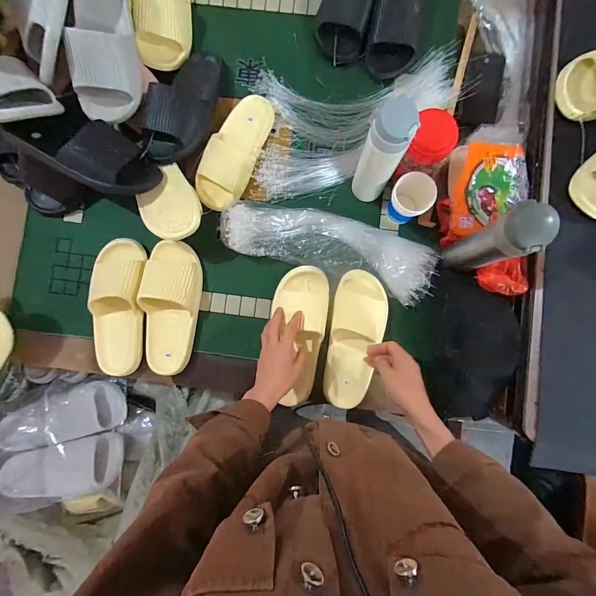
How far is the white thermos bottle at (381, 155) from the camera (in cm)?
51.5
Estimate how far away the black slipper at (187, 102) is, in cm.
60.0
